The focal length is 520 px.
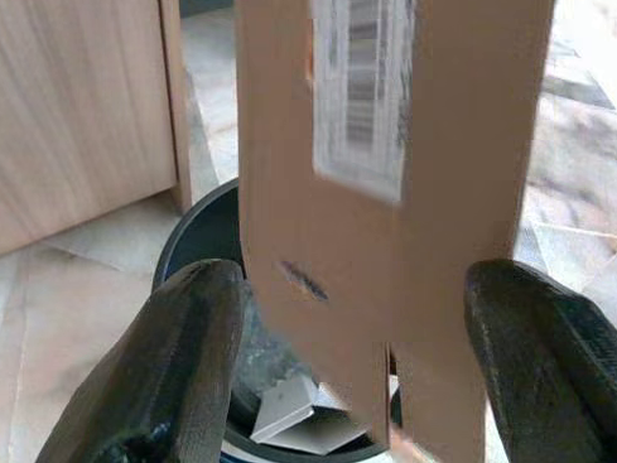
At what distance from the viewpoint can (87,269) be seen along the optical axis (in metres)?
0.747

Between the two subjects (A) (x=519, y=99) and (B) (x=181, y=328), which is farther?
(A) (x=519, y=99)

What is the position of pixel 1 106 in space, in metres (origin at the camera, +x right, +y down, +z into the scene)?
(-0.282, -0.115, 0.476)

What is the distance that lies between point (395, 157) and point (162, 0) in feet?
1.418

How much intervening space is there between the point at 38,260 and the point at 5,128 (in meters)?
0.299

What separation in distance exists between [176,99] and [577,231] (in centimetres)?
75.0

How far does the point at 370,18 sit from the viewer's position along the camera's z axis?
0.383 feet

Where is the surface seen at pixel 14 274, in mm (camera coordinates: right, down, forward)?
(-415, 61, 725)

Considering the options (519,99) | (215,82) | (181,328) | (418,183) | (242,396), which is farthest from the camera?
(215,82)

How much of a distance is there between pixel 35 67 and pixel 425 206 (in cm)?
46.3

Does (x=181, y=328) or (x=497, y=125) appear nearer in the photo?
(x=181, y=328)

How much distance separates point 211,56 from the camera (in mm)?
962

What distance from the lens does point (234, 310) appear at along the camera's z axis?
9.1cm

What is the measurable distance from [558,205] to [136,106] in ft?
2.524

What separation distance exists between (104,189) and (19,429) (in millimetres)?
315

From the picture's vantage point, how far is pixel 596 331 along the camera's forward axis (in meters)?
0.066

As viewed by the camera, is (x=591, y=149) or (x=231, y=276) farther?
(x=591, y=149)

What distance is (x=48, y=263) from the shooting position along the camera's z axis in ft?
2.433

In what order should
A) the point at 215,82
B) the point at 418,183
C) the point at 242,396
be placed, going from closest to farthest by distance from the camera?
1. the point at 418,183
2. the point at 242,396
3. the point at 215,82

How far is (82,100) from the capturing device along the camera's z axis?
1.698 ft

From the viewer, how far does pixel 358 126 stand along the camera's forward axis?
12.9 cm

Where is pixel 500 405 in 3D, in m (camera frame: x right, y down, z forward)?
(0.032, 0.029, 0.085)

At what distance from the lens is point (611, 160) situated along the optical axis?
1032 millimetres
